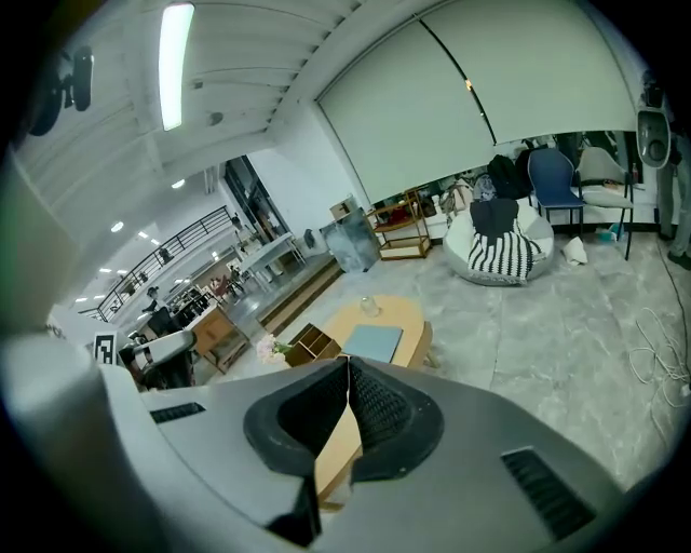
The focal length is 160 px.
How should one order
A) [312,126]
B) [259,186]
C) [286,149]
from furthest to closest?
1. [259,186]
2. [286,149]
3. [312,126]

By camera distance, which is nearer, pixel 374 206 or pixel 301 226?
pixel 374 206

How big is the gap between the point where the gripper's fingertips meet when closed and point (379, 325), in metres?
0.60

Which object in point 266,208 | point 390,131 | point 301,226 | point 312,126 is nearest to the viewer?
point 390,131

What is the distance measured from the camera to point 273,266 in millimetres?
3930

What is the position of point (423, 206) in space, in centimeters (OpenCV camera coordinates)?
(91.1, -85.7, 178.3)

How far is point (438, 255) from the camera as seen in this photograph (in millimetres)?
1750

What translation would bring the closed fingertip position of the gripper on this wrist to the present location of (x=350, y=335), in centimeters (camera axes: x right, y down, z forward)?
(1.5, 20.3, 58.7)

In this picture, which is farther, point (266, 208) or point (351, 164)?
point (266, 208)

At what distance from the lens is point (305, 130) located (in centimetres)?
198.6

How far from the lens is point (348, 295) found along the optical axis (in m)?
2.01

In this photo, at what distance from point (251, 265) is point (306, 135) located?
2.52m

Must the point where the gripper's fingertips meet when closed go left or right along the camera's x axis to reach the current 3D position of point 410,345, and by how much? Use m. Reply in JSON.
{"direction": "right", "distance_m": 0.223}

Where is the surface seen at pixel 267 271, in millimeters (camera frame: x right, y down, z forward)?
(-2015, -142, 3782)

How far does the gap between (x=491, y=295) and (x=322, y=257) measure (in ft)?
9.41

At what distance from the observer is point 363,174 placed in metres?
2.17

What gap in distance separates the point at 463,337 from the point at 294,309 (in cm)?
200.7

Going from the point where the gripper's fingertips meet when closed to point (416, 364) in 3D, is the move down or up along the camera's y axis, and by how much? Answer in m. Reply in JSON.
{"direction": "down", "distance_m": 0.254}

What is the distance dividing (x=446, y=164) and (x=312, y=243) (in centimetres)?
266.9

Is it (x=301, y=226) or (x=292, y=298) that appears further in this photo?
(x=301, y=226)

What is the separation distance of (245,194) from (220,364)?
19.517 ft

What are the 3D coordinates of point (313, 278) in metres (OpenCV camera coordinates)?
(-0.598, 0.013, 2.744)

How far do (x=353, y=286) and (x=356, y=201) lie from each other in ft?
4.23

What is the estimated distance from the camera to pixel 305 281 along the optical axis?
105.72 inches

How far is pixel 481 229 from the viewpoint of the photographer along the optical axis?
122.2cm

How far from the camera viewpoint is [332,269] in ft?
9.30

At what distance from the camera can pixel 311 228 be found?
3.47 metres
